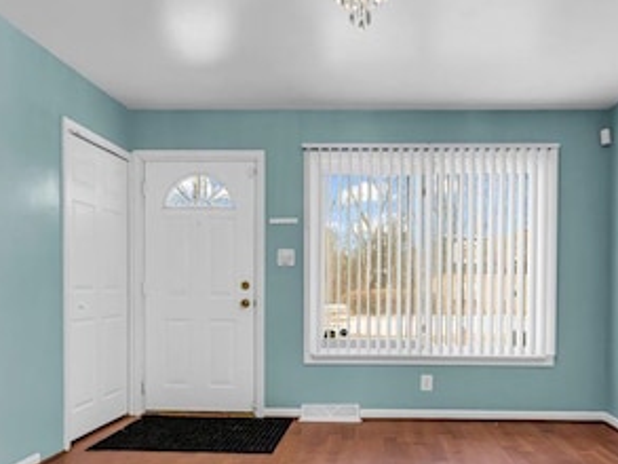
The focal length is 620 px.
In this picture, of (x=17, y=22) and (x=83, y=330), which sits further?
(x=83, y=330)

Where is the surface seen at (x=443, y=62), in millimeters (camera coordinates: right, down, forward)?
(852, -1040, 3940)

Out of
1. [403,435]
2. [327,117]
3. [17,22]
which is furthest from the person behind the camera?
[327,117]

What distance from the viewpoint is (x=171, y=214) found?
5.18 m

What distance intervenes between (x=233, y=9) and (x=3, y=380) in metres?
2.28

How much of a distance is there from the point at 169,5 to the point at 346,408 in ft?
10.1

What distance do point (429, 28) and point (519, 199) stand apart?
194 centimetres

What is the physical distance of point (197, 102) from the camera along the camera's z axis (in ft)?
16.4

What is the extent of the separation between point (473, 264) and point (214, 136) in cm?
231

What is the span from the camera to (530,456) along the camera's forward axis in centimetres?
369

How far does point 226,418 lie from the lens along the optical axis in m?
4.83

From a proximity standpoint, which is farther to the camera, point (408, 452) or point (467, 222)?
point (467, 222)

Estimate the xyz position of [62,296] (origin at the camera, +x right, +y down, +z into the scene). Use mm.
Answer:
(-1540, 423, 4066)

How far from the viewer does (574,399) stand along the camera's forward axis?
15.4 feet

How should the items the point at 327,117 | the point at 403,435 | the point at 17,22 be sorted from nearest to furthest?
1. the point at 17,22
2. the point at 403,435
3. the point at 327,117

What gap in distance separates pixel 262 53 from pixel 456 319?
8.06ft

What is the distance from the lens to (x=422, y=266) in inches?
193

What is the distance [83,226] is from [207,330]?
4.16 ft

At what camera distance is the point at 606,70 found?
402 centimetres

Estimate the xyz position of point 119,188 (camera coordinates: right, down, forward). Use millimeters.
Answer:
(-1443, -310, 5022)

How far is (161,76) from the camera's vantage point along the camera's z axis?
4.43m

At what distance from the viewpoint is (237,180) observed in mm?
5140

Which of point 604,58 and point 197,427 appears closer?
point 604,58
